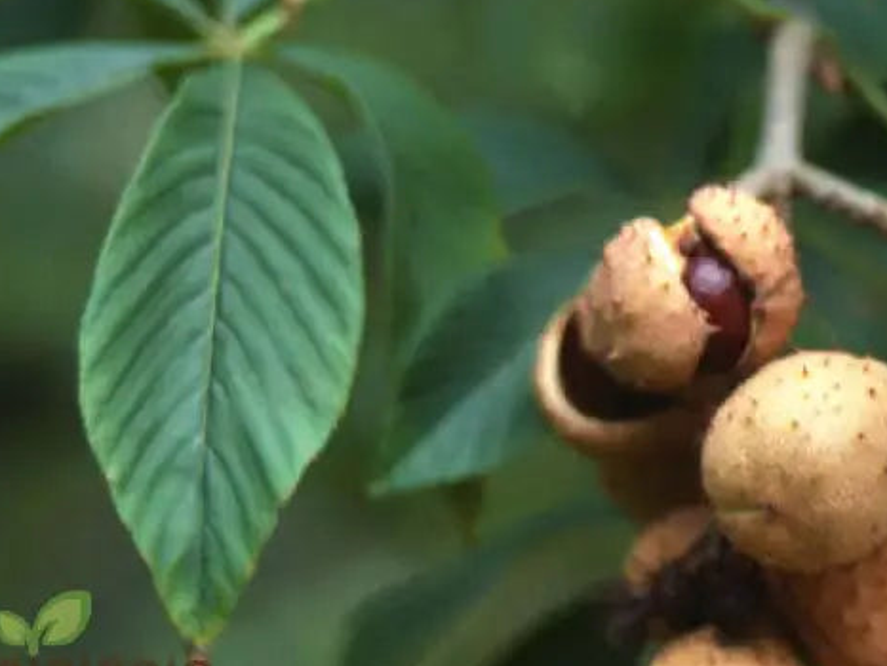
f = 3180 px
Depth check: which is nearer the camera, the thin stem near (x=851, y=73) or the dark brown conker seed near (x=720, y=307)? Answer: the dark brown conker seed
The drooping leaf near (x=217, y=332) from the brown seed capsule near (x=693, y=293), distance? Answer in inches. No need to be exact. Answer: 3 in
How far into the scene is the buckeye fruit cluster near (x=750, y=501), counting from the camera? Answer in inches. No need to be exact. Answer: 21 in
